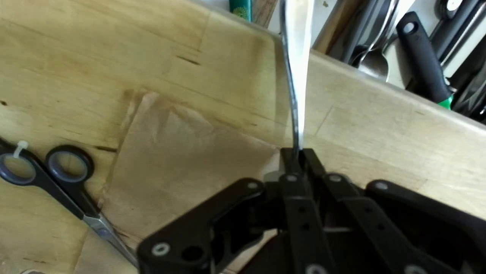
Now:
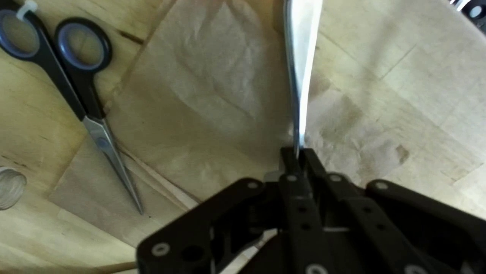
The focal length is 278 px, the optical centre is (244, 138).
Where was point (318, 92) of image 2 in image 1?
[267, 156]
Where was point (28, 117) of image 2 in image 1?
[38, 224]
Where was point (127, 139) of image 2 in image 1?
[123, 224]
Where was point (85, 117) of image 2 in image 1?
[84, 215]
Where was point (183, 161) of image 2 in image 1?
hidden
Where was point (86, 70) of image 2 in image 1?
[76, 182]
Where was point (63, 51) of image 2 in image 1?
[55, 172]
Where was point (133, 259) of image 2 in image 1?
on the gripper
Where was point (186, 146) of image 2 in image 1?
[172, 220]
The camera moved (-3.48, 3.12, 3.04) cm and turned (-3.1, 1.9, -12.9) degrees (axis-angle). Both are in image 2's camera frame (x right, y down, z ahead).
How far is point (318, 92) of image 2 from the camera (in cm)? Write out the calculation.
Match in image 1: (267, 156)
Lens distortion: small
Without the rotation = (267, 156) rotated by (3.1, -1.9, 12.9) degrees = (255, 145)
Parallax in x = 255 - 318 = -63 px
Pixels from centre = 255 - 244 = 11 px
Depth = (focal length * move right - pixels from centre * move ahead) / parallax = (278 * (-3.48) - 11 * 3.04) / (-63) = (-967.44 - 33.44) / (-63) = -1000.88 / (-63) = 15.9 cm
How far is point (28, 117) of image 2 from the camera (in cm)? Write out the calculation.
Match in image 1: (38, 224)
Lens distortion: small
Without the rotation = (38, 224) rotated by (3.1, -1.9, 12.9) degrees = (13, 160)
Parallax in y = 160 - 117 = 43 px
Pixels from centre = 160 - 138 = 22 px
Depth = (focal length * move down - pixels from centre * move ahead) / parallax = (278 * 3.12 - 22 * 3.04) / 43 = (867.36 - 66.88) / 43 = 800.48 / 43 = 18.6 cm
